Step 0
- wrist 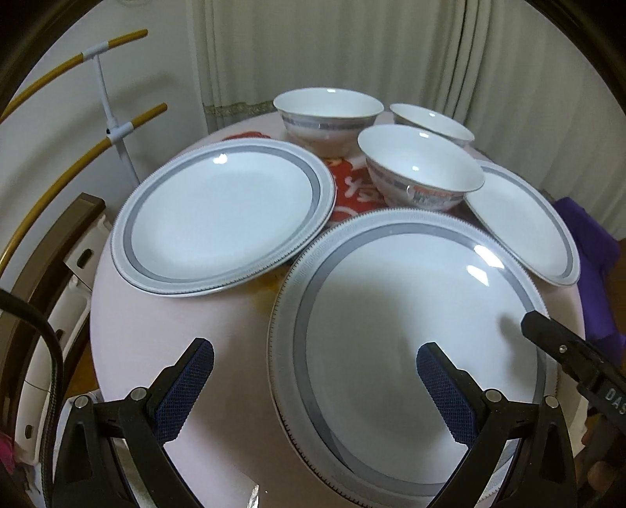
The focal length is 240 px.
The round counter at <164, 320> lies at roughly 16.2 cm from the camera.
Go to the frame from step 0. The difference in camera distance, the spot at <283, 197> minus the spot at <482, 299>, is 6.1 cm.
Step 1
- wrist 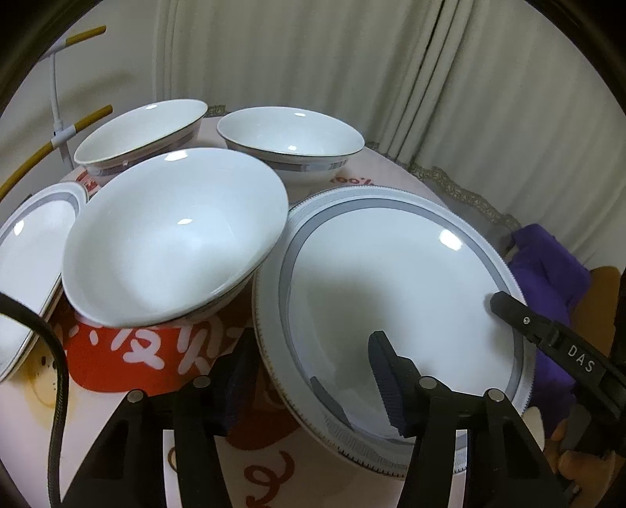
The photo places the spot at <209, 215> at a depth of 16.8 cm.
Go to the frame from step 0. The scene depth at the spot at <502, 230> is 25.4 cm.
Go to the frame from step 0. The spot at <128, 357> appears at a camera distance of 14.0 cm.
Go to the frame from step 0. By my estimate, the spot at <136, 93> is 73.0 cm from the camera.
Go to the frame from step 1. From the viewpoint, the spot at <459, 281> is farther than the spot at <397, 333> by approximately 2.4 cm.
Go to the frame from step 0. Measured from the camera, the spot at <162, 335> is 15.5 cm away.
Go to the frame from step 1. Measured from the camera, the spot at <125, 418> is 4.9 cm away.
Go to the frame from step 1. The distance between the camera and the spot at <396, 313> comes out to 16.2 cm.
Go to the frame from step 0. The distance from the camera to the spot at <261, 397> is 13.8 cm.
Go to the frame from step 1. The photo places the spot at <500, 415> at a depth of 5.1 cm.
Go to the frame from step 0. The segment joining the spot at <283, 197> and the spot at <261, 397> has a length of 18.0 cm.
